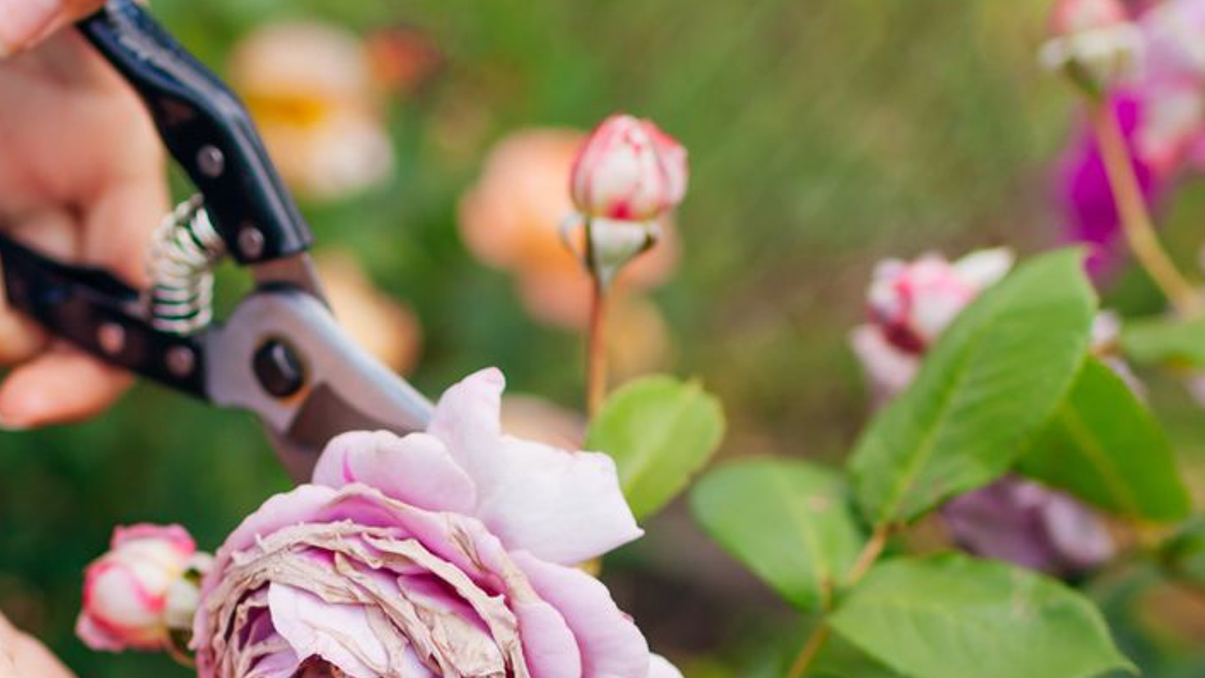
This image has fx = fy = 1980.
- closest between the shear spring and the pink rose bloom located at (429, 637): The pink rose bloom
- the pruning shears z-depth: 52.9 centimetres
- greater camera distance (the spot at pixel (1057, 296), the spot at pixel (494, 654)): The spot at pixel (1057, 296)
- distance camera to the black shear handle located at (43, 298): 59.5 centimetres
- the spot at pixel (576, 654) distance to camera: 40.4 centimetres
